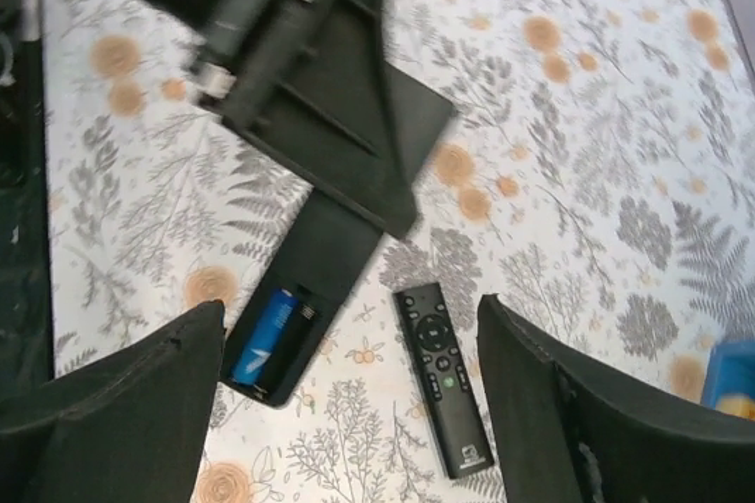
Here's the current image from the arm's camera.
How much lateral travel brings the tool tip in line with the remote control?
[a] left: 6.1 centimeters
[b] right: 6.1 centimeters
[b] right: 6.1 centimeters
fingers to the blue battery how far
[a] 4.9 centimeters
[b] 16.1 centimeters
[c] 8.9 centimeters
[c] 8.9 centimeters
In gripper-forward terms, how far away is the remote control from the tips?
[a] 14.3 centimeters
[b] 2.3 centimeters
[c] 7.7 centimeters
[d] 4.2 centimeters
[a] 14.3 centimeters
